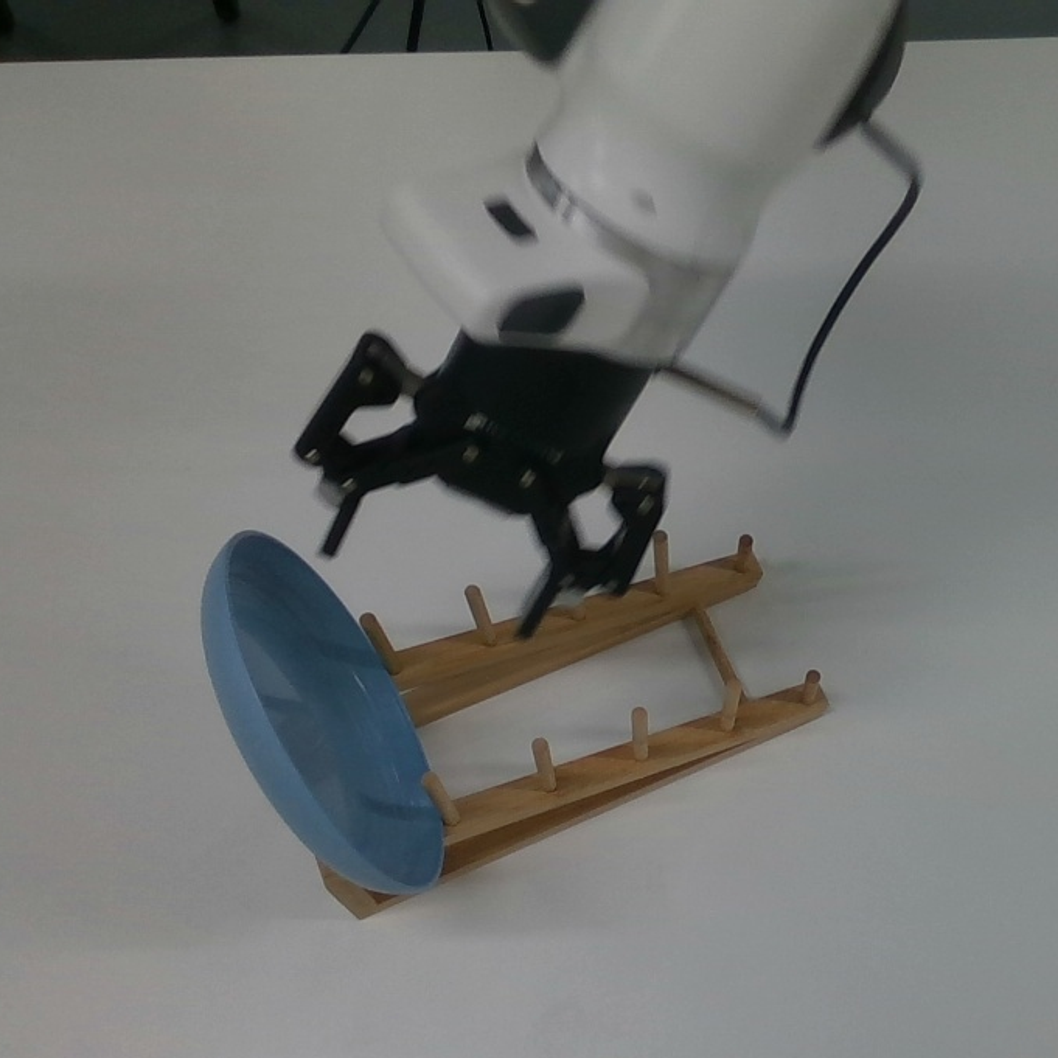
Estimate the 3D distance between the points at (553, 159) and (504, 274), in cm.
5.7
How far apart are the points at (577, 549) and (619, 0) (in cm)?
24.2
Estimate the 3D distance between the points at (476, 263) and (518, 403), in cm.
8.3
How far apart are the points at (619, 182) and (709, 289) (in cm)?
5.5
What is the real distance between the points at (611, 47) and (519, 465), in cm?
17.7
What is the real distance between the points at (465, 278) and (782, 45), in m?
0.126
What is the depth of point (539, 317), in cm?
47.0
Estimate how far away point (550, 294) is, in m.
0.465
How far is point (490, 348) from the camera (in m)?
0.520
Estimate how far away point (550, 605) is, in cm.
61.7
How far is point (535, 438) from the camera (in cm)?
53.1
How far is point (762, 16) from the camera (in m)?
0.433
